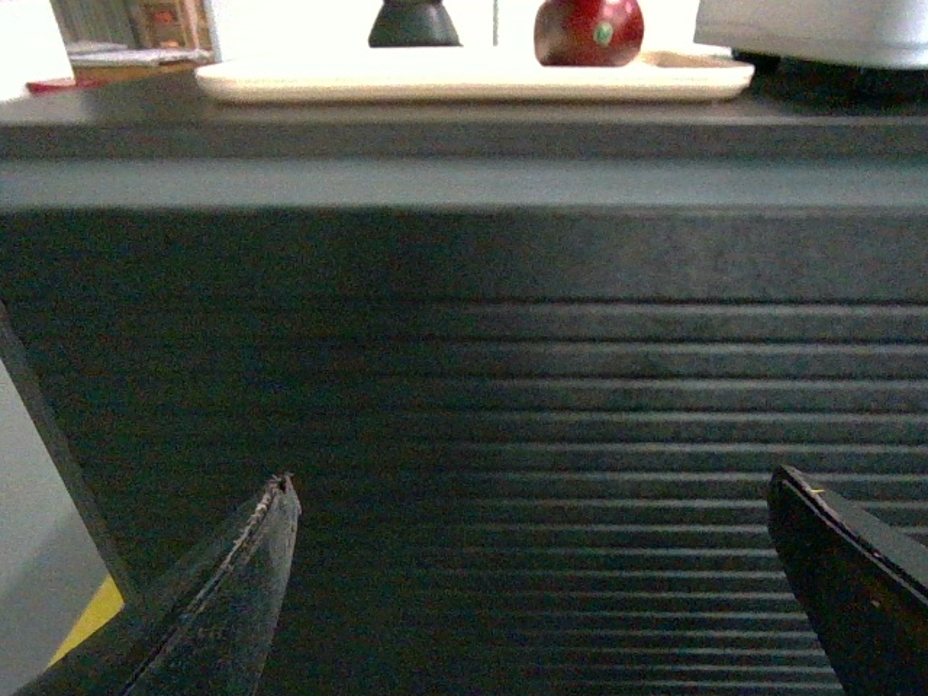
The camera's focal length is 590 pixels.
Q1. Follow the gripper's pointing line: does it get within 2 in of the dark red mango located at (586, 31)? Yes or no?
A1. No.

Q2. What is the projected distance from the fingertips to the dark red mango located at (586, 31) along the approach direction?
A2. 36.5 cm.

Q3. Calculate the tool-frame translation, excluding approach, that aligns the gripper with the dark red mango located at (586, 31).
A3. 6.5 cm right, then 6.3 cm up.

